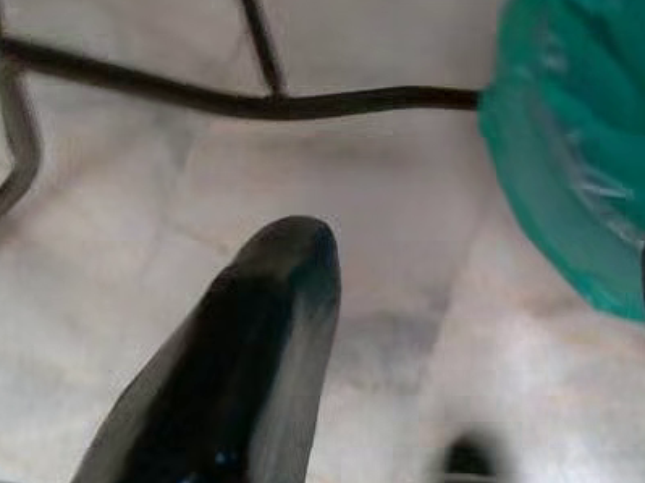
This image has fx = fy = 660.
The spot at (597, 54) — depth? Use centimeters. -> I'd say 39.5 cm.
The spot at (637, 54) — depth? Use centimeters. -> I'd say 42.0 cm.
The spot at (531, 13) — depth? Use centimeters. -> I'd say 40.0 cm.
